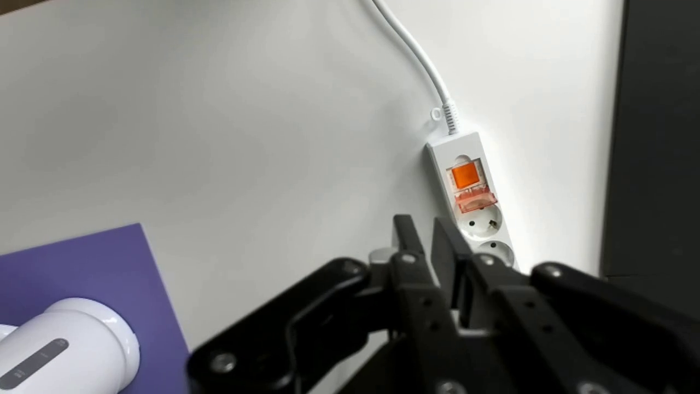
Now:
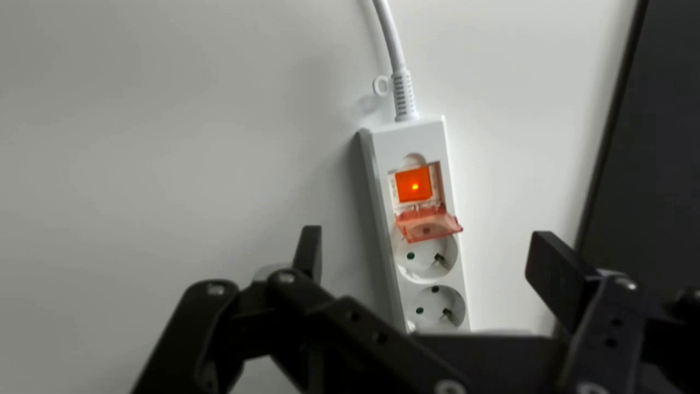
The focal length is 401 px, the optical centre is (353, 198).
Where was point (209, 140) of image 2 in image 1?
[333, 165]
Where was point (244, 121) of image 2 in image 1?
[352, 150]
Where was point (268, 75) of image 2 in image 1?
[363, 119]
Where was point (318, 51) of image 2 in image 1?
[392, 99]
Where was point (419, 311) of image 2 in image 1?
hidden
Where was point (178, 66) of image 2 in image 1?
[311, 124]
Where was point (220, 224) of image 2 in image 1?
[346, 215]
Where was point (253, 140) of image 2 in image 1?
[359, 160]
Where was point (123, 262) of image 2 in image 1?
[294, 244]
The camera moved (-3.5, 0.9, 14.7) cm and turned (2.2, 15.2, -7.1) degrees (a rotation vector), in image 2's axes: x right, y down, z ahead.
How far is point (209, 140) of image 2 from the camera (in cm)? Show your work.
Same point in image 1: (333, 165)
Lens distortion: small
With the camera's turn undone = (333, 165) rotated by (-2.2, -15.2, 7.1) degrees = (226, 170)
Parallax in y = 170 − 140 = 30 px
Pixels from centre = 170 − 198 = -28 px
Depth = (focal length × move down − pixels from centre × move ahead) / parallax = (401 × 0.9 − (-28) × 14.7) / 30 = (360.9 − (-411.6)) / 30 = 772.5 / 30 = 25.8 cm
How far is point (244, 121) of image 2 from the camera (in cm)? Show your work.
Same point in image 1: (352, 150)
Lens distortion: small
With the camera's turn undone = (352, 150) rotated by (-2.2, -15.2, 7.1) degrees = (249, 158)
Parallax in y = 158 − 121 = 37 px
Pixels from centre = 158 − 198 = -40 px
Depth = (focal length × move down − pixels from centre × move ahead) / parallax = (401 × 0.9 − (-40) × 14.7) / 37 = (360.9 − (-588)) / 37 = 948.9 / 37 = 25.6 cm
